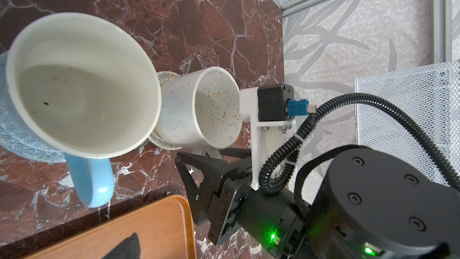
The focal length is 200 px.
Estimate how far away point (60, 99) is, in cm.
19.1
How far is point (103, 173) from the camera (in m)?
0.13
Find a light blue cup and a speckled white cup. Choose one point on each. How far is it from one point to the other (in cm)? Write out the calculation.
Light blue cup: at (82, 81), depth: about 19.9 cm
Speckled white cup: at (188, 97), depth: about 20.0 cm
Gap across the image: about 10.9 cm
Depth gap = 20.0 - 19.9 = 0.1 cm
Total distance = sqrt(gap across the image^2 + depth gap^2) = sqrt(10.9^2 + 0.1^2) = 10.9 cm
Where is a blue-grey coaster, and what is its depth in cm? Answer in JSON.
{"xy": [5, 121], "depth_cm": 16.0}
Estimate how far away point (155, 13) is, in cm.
27.4
